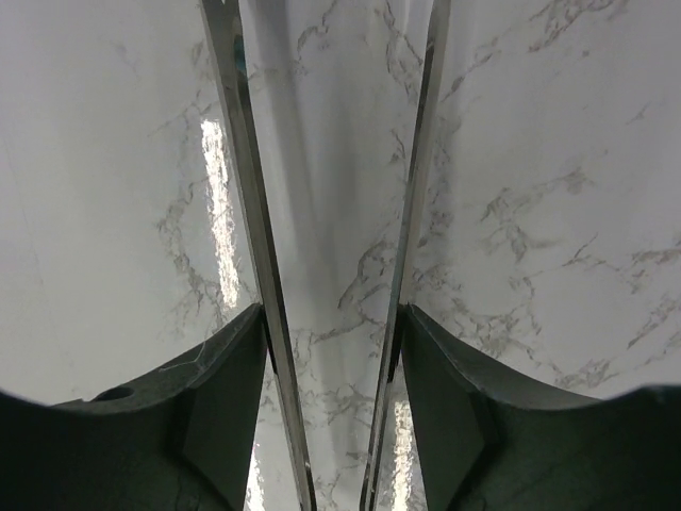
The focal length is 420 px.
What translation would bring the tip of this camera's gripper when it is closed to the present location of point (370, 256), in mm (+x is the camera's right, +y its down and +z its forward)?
(14, -21, 11)

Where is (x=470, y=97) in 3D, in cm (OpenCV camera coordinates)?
(4.5, -5.4, 14.0)

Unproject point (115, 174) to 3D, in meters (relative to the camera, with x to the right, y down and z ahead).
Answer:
(-0.084, -0.031, 0.155)

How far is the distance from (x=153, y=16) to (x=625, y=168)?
0.169 m

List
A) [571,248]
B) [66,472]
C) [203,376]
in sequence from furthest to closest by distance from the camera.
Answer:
1. [571,248]
2. [203,376]
3. [66,472]

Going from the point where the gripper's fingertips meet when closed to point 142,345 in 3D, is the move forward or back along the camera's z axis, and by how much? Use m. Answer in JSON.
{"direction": "forward", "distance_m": 0.031}

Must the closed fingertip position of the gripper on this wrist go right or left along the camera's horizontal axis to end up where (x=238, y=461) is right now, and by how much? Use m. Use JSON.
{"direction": "left", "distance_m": 0.024}

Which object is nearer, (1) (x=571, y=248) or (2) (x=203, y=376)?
(2) (x=203, y=376)

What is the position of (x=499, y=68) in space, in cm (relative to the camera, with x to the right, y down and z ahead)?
(5.3, -6.2, 13.6)

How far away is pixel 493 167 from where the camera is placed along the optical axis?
0.147 m

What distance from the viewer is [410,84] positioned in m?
0.139

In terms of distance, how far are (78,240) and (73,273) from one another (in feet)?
0.050

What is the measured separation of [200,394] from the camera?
77mm

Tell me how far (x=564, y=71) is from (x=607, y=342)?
10.6 cm

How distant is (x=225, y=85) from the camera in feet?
0.469

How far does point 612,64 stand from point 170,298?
0.595ft

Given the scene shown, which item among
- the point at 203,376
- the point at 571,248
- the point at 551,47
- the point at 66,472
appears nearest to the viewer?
the point at 66,472

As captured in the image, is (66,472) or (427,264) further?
(427,264)

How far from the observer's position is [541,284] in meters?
0.161

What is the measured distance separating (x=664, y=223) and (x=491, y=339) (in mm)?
75

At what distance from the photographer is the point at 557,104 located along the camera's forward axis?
0.456 feet

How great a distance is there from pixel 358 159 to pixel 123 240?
9.7 centimetres

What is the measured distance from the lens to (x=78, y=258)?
168mm

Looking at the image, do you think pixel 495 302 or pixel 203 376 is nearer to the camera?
pixel 203 376

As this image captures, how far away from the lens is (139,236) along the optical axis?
163mm

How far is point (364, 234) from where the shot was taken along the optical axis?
158 millimetres

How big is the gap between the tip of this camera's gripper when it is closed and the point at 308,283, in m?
0.022
